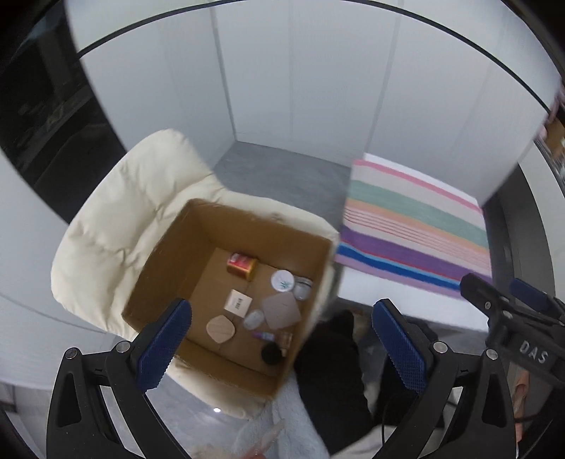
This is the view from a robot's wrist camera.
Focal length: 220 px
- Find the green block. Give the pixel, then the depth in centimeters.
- no green block visible
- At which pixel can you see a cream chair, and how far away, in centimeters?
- [117, 219], 38.8 cm
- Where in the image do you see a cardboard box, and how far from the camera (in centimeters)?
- [169, 254], 40.3 cm
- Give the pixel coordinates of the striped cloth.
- [417, 230]
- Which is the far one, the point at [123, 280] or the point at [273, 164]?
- the point at [273, 164]
